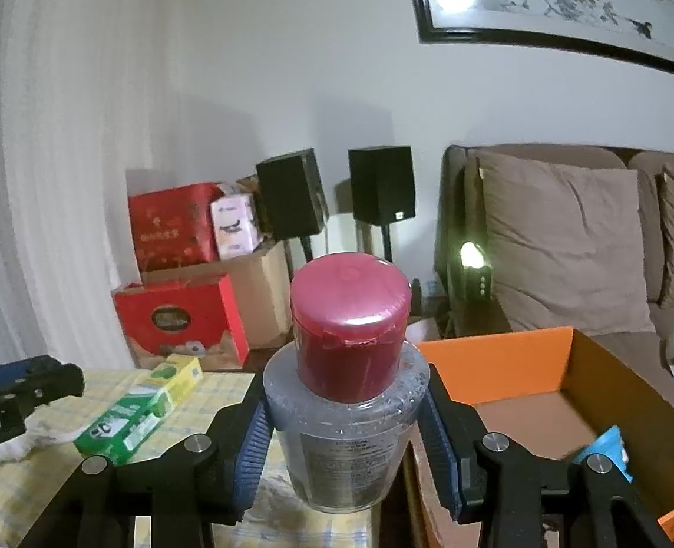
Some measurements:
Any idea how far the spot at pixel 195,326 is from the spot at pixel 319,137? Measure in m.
approximately 0.733 metres

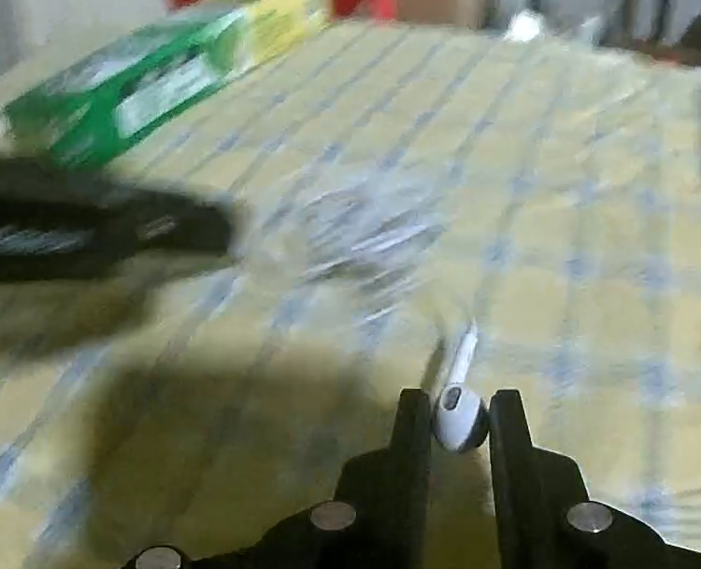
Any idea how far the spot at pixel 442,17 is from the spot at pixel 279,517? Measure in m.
approximately 0.772 metres

